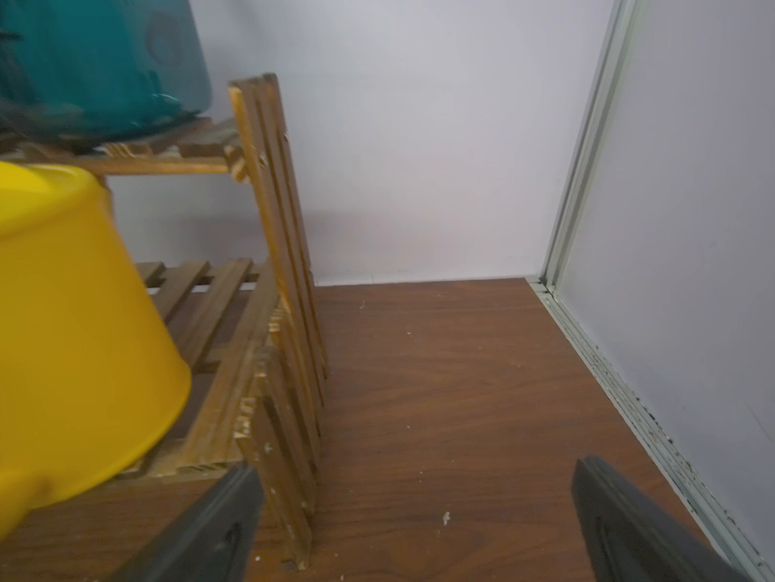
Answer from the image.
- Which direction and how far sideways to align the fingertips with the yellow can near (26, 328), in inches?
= 5.5 to the left
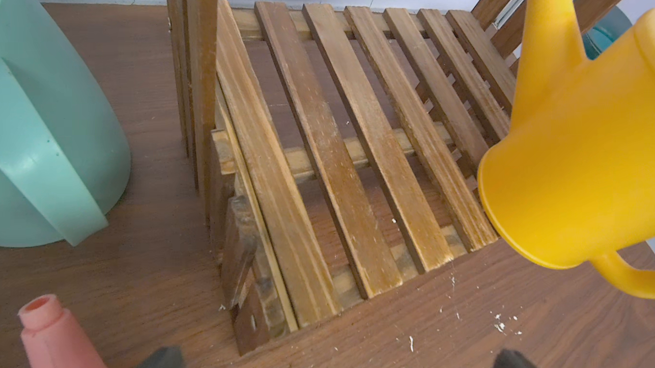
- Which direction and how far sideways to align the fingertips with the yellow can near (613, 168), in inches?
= 5.3 to the right
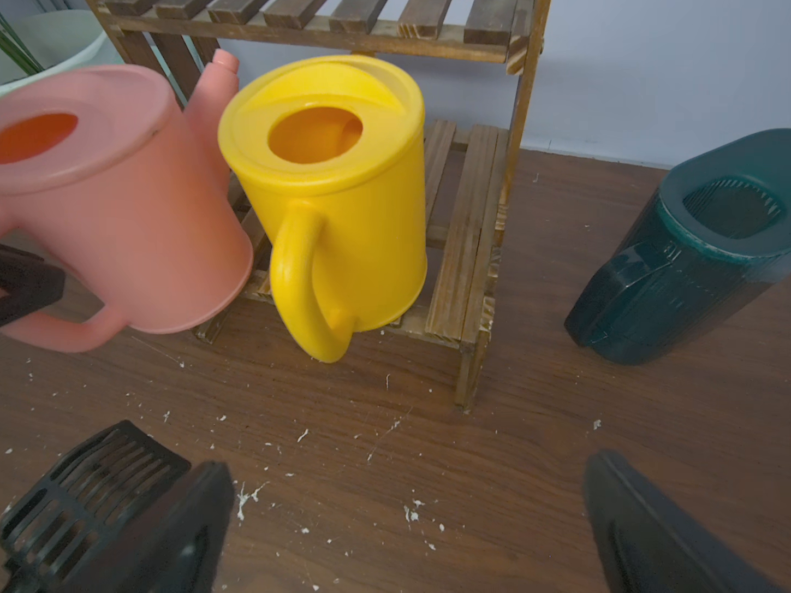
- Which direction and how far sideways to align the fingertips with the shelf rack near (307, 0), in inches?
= 2.2 to the left
